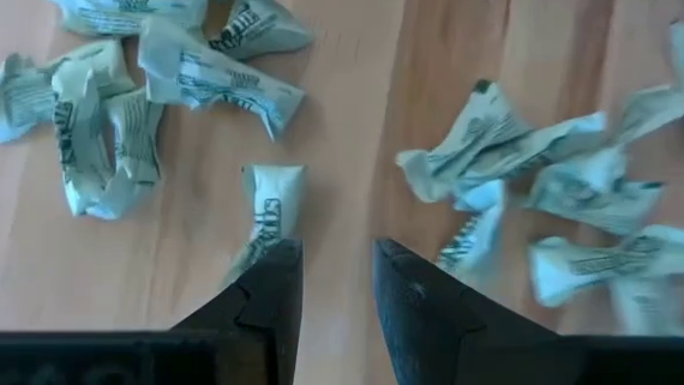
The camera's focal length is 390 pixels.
The forward distance from the fingertips along the gripper's pointing direction to the pale green packet near x=263, y=30 is 6 centimetres.
Laterally, the pale green packet near x=263, y=30 lies away from the gripper tips by 3 centimetres left.
